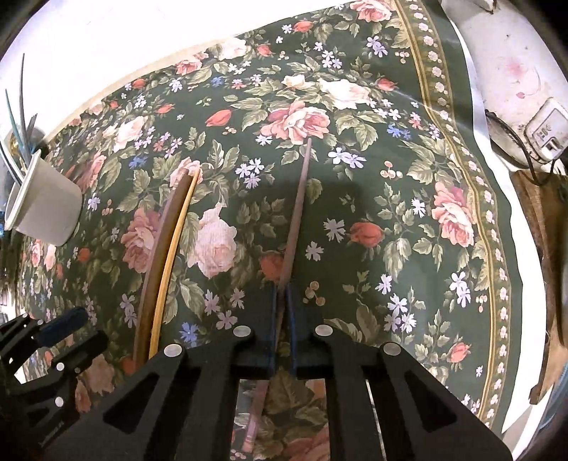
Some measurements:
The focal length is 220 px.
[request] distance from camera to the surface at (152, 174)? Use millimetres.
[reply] about 179 mm
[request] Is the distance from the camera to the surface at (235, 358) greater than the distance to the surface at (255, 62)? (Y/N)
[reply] N
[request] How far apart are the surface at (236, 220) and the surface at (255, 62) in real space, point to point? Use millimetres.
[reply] about 225 mm
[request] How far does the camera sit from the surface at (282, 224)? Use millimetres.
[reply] about 141 mm
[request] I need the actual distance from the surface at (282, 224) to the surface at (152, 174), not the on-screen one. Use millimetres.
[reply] about 138 mm
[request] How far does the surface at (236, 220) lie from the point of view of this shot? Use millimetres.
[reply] about 149 mm
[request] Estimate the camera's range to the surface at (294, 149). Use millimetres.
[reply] about 164 mm
